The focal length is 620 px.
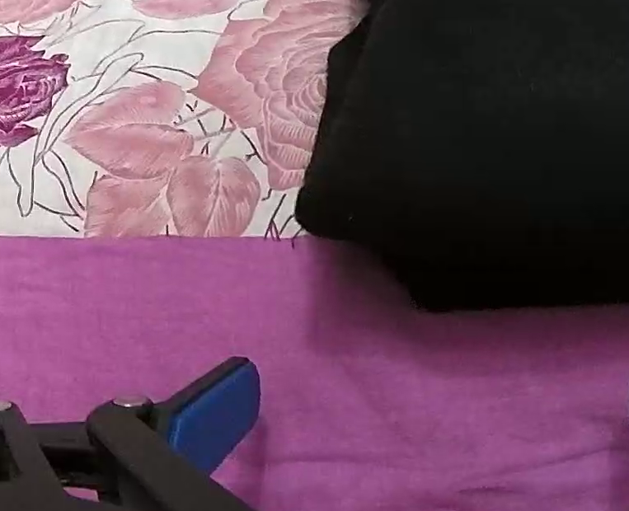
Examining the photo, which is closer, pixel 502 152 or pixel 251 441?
pixel 502 152

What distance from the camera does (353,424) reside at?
0.17m

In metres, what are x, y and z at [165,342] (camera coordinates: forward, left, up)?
(0.182, 0.046, -0.026)

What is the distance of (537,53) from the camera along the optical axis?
0.15 m

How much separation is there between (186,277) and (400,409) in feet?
0.25

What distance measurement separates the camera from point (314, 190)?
0.15m

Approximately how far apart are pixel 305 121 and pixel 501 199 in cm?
10.0

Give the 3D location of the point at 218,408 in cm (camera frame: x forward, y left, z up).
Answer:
(12.7, 2.1, -3.2)

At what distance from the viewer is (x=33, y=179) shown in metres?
0.22

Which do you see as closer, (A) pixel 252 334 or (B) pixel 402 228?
(B) pixel 402 228

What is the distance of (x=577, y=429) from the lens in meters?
0.15

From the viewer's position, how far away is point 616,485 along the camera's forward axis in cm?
14.3

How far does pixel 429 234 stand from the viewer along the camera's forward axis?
0.487ft

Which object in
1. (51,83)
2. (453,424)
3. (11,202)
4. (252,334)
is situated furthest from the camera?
(51,83)

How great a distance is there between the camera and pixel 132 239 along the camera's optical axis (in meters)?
0.20

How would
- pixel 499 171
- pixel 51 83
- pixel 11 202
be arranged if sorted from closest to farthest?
pixel 499 171, pixel 11 202, pixel 51 83

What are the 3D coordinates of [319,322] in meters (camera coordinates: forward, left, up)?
(0.182, -0.001, -0.020)

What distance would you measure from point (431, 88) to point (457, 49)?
0.65 inches

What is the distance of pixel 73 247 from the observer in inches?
7.90

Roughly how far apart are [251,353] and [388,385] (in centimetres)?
4.1

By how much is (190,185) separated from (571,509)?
0.16m

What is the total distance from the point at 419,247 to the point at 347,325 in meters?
0.04

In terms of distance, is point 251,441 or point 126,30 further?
point 126,30
